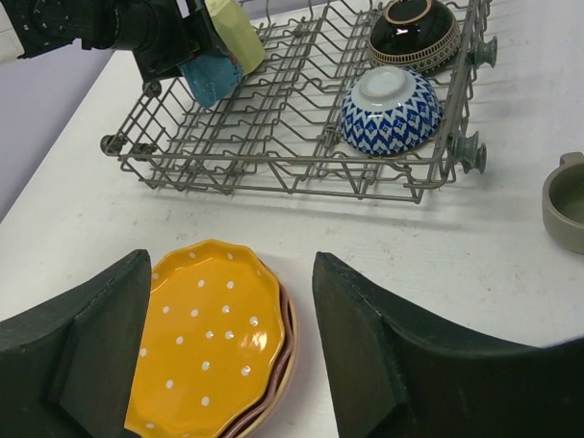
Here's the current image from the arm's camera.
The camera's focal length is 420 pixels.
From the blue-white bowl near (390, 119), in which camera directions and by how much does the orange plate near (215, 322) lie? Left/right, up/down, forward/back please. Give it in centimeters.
18.5 cm to the left, then 20.5 cm down, then 4.3 cm back

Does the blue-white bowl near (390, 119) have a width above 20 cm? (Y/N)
N

